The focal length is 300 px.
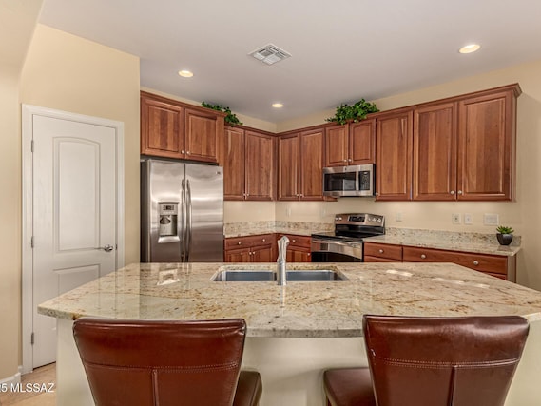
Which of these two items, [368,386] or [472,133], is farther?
[472,133]

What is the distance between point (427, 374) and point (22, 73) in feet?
10.2

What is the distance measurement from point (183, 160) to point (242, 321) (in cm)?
311

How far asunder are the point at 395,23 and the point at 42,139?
2892mm

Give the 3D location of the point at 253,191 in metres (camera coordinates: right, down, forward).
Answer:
(-0.26, -0.18, 4.65)

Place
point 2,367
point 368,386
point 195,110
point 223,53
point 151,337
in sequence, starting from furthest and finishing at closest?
1. point 195,110
2. point 223,53
3. point 2,367
4. point 368,386
5. point 151,337

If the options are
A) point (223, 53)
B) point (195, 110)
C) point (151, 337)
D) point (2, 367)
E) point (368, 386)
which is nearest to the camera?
point (151, 337)

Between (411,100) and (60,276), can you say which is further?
(411,100)

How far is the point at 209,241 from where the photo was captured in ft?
11.6

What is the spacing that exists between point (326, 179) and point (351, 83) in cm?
133

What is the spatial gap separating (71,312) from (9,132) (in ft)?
6.04

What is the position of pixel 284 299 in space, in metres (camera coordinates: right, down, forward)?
(0.06, 0.41, 1.29)

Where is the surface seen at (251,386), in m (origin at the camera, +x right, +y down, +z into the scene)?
(-0.07, 0.69, 1.14)

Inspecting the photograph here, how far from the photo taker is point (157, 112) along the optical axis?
129 inches

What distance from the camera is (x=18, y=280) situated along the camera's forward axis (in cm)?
232

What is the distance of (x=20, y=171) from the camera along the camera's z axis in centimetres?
232

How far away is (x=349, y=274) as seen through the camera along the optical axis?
171 centimetres

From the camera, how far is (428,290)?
1.39 metres

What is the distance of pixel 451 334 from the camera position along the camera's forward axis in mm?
782

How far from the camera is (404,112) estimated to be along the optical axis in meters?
3.54

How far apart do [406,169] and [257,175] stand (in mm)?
2151

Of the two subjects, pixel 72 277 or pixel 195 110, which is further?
pixel 195 110

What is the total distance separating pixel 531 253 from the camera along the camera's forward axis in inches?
117
